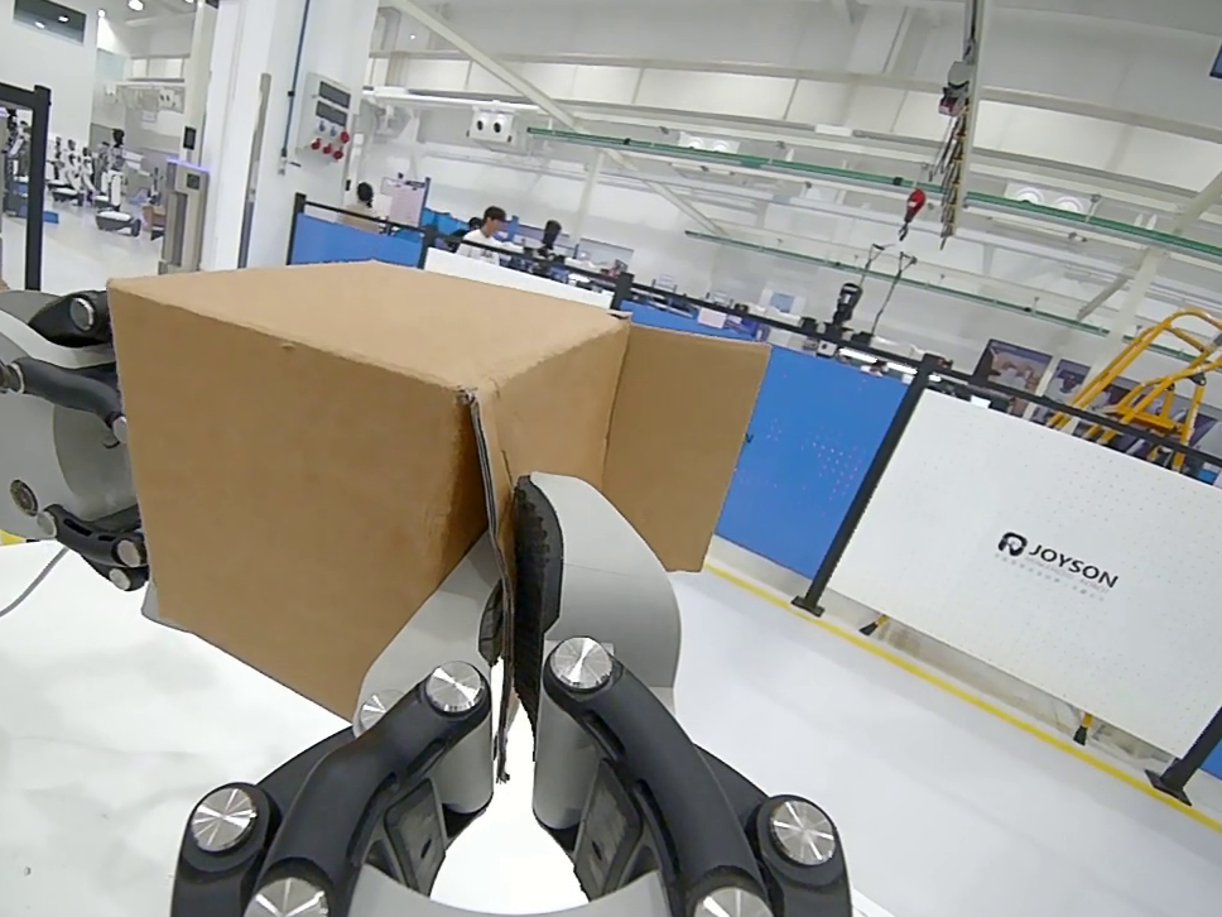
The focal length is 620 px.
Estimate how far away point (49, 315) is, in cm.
17.7
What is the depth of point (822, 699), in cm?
195.5
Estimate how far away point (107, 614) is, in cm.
46.0
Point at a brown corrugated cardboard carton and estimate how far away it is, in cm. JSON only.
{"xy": [303, 411], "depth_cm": 11.4}
